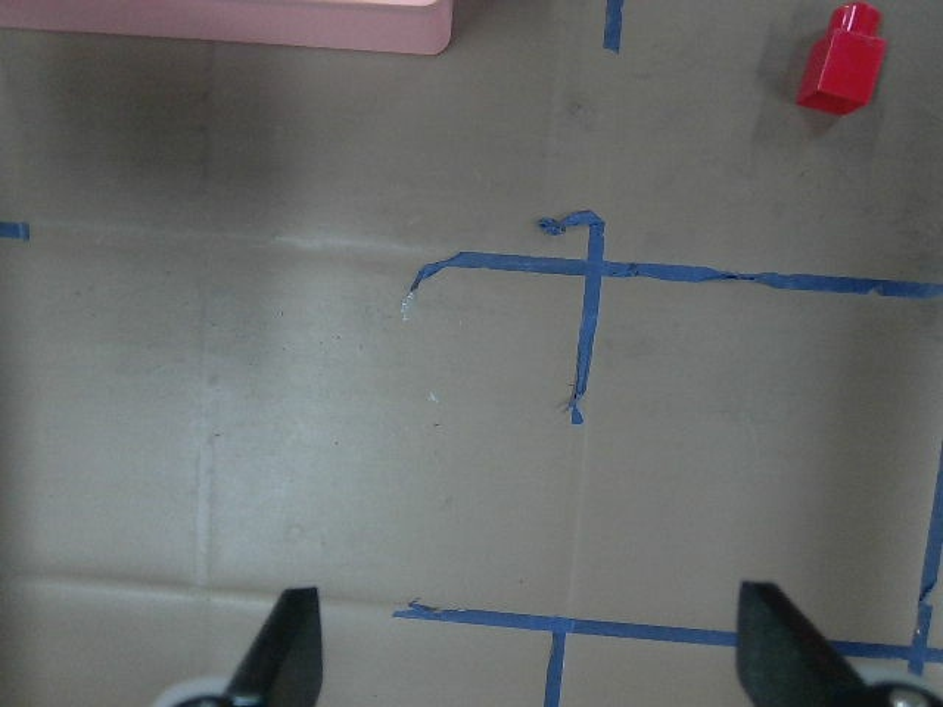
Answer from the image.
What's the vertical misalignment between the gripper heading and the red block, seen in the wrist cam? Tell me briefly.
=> The red block is 7.8 inches up.
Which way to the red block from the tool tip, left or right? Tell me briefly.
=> Right.
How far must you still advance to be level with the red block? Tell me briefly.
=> About 9.9 inches, forward only.
